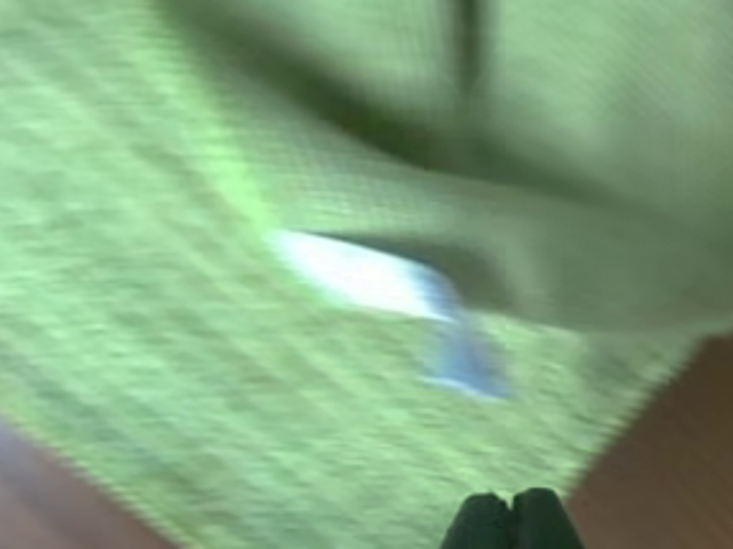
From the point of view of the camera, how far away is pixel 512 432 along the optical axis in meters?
0.186

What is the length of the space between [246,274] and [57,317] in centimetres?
3.8

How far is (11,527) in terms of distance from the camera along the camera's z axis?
0.619 feet

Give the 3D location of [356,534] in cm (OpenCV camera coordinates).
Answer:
(-0.2, 5.9, 19.1)

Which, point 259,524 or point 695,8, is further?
point 259,524

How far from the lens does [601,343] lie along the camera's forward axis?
0.598 feet

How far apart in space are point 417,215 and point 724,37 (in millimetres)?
76

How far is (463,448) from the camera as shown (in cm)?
18.7

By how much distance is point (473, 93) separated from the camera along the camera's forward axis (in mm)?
169

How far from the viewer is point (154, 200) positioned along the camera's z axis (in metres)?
0.171

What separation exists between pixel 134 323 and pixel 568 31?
0.106 metres

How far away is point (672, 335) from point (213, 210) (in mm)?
104

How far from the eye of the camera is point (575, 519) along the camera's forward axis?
19.3 centimetres

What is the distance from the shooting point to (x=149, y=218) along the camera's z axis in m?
0.172

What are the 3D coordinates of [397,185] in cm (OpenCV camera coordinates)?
(0.7, -1.9, 17.2)

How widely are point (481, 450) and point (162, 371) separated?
2.78 inches

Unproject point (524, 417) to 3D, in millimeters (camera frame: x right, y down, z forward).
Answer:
(36, 32, 185)

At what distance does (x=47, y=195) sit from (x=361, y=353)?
0.069m

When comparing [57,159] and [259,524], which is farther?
[259,524]

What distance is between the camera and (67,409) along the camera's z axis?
0.181 m

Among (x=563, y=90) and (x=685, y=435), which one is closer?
(x=563, y=90)
